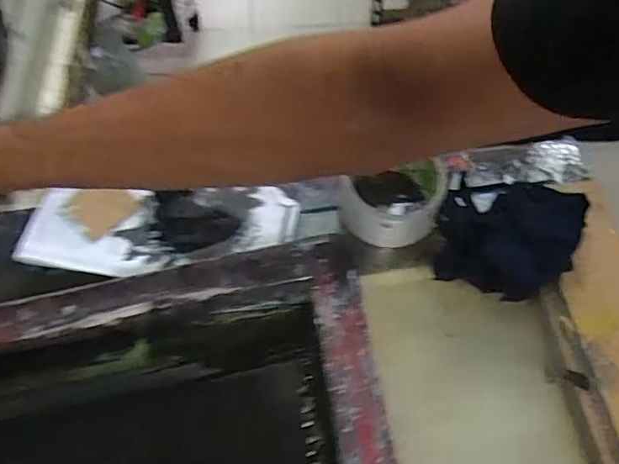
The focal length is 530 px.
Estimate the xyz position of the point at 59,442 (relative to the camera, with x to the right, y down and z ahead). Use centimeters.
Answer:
(-15.8, 13.3, 34.7)

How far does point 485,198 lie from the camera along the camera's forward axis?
19.05 inches

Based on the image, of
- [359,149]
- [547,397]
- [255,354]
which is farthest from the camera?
[547,397]

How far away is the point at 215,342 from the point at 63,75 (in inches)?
17.63

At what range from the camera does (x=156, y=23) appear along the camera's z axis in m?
1.348

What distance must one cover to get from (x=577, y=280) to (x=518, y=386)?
10.5cm

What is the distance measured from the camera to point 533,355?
424 mm

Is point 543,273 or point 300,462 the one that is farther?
point 543,273

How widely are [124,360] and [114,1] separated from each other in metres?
1.232

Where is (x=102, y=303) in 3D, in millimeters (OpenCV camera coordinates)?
(-133, 46, 351)

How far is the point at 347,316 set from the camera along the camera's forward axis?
320mm

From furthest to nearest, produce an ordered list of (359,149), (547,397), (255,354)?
(547,397), (255,354), (359,149)

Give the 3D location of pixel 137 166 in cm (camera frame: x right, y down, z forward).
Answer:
(-10.5, -4.0, 33.2)

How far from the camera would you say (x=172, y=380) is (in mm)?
352

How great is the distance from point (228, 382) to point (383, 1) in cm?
164.2

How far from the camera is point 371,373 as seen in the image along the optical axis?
0.985 feet

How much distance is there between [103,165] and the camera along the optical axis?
33.1cm

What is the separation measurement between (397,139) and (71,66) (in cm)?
51.1

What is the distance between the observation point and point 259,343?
35.0cm

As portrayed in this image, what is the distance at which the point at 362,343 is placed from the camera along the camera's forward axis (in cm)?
30.9

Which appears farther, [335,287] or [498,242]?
[498,242]

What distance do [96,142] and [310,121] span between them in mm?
126
